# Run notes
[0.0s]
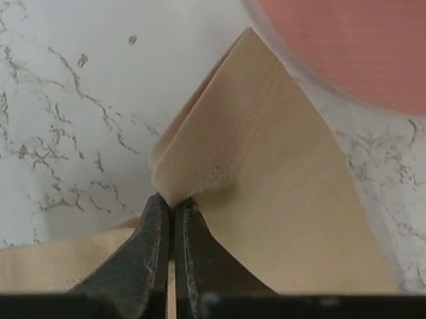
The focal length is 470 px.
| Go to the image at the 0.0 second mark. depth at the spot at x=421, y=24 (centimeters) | 19.9 |
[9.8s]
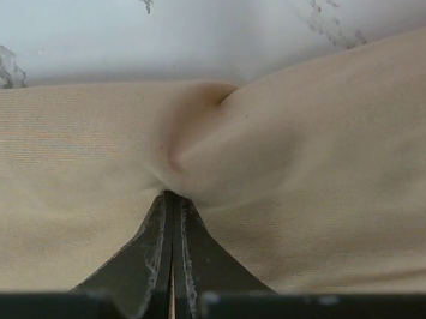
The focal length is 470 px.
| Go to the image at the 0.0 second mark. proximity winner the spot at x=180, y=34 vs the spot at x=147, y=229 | spot at x=147, y=229 |
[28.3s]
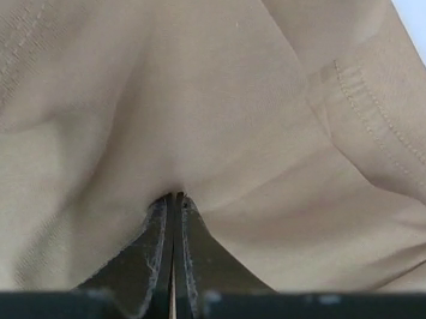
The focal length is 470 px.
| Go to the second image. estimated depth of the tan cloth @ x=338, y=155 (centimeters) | 13.5 |
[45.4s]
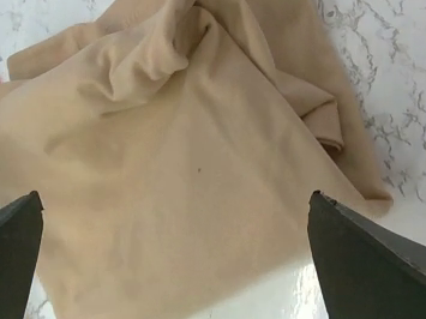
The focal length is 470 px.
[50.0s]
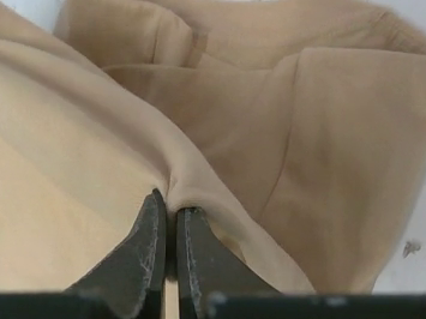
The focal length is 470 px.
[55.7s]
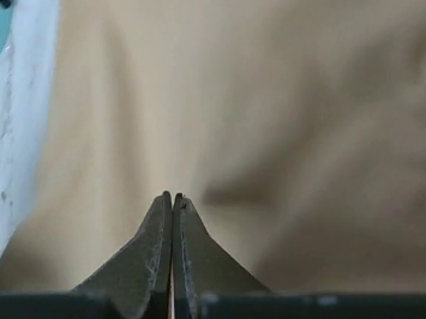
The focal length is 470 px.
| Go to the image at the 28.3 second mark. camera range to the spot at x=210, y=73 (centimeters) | 14.8 |
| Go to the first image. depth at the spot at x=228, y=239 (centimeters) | 17.3 |
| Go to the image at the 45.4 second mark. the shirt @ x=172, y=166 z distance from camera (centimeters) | 26.6 |
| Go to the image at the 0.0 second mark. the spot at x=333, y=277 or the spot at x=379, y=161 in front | spot at x=333, y=277 |
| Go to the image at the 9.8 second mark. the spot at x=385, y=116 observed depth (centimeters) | 12.9 |
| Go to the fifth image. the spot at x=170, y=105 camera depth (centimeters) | 29.3 |
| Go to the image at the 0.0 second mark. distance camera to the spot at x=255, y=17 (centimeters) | 22.8 |
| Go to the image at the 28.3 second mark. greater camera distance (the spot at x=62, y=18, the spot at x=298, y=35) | spot at x=298, y=35 |
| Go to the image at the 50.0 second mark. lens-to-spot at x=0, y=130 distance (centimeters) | 22.8 |
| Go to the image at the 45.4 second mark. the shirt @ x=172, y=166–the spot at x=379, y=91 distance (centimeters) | 12.3 |
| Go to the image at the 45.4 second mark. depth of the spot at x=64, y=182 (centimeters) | 29.6 |
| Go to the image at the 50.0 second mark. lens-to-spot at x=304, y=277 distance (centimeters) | 23.0 |
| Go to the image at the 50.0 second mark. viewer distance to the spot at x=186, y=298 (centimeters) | 7.8 |
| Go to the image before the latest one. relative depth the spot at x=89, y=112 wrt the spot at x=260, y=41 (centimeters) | -8.2 |
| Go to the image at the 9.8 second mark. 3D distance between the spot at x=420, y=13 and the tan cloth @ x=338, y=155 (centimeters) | 4.9 |
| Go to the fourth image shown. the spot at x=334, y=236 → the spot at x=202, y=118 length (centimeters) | 13.2 |
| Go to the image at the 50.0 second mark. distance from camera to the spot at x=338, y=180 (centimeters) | 24.9 |
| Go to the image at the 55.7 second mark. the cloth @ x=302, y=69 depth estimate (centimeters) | 14.6 |
